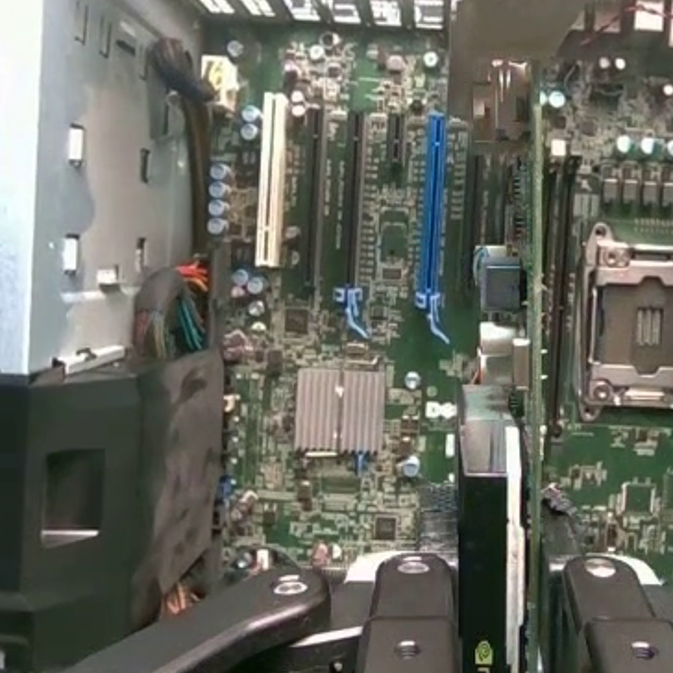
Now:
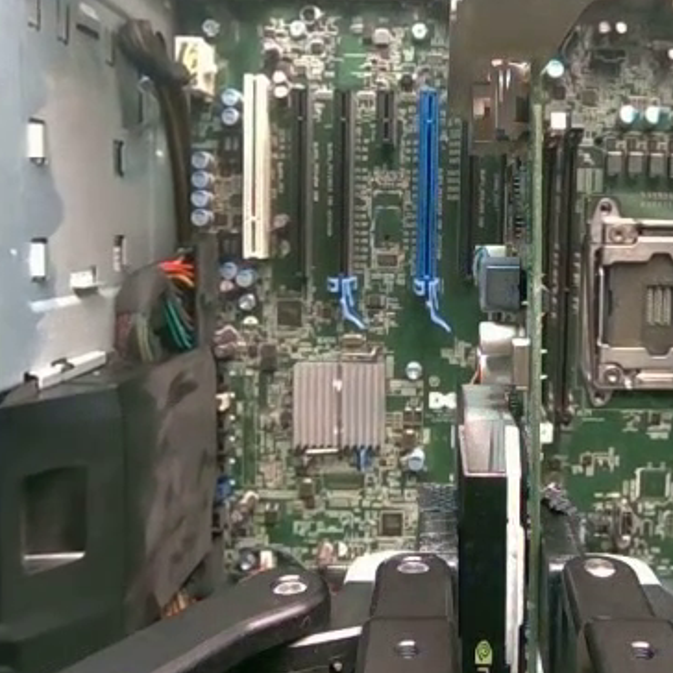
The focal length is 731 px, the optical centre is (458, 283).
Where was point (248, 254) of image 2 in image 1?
[260, 262]
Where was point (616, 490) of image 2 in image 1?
[603, 504]
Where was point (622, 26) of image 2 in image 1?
[621, 62]
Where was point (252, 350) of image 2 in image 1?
[259, 355]
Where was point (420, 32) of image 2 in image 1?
[431, 60]
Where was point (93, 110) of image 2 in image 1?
[125, 119]
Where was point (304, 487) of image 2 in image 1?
[302, 489]
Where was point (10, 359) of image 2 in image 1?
[41, 344]
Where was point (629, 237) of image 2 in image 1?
[622, 260]
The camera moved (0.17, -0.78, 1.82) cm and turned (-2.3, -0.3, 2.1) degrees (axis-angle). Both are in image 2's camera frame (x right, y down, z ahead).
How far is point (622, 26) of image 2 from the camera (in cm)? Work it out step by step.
Same point in image 1: (621, 62)
Lens distortion: small
Without the rotation = (621, 62) rotated by (2.3, 0.3, -2.1) degrees = (618, 23)
Disparity in x = 618 − 622 = -4 px, too small to triangulate
Estimated depth ≈ 34.4 cm
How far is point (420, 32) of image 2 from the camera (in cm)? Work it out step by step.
Same point in image 1: (431, 60)
Lens distortion: small
Without the rotation = (431, 60) rotated by (2.3, 0.3, -2.1) degrees = (426, 29)
Disparity in x = 426 − 420 = 6 px, too small to triangulate
Estimated depth ≈ 35.0 cm
